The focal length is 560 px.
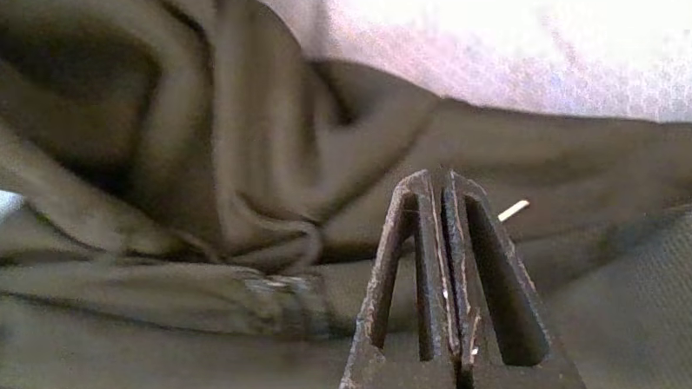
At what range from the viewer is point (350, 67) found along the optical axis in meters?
0.282

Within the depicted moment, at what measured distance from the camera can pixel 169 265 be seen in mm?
277

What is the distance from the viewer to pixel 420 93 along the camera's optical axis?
247 mm

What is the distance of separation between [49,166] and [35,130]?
0.038 m

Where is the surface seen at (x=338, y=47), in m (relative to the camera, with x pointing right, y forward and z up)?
(-0.004, 0.307, 0.081)

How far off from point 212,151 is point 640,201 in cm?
19.9

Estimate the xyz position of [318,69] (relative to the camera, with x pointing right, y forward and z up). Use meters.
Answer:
(-0.014, 0.289, 0.065)

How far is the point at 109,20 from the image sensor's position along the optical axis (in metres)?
0.269

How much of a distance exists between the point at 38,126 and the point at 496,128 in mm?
216

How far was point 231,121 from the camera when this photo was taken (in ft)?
0.861

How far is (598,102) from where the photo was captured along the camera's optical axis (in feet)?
0.857

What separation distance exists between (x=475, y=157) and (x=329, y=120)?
0.070 meters

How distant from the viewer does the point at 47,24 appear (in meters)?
0.275

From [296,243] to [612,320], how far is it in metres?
0.140

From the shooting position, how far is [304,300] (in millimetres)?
256

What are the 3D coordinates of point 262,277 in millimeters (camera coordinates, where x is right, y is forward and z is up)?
(-38, 259, -38)

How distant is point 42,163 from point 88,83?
61 millimetres

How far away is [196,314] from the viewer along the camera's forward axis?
0.281 meters
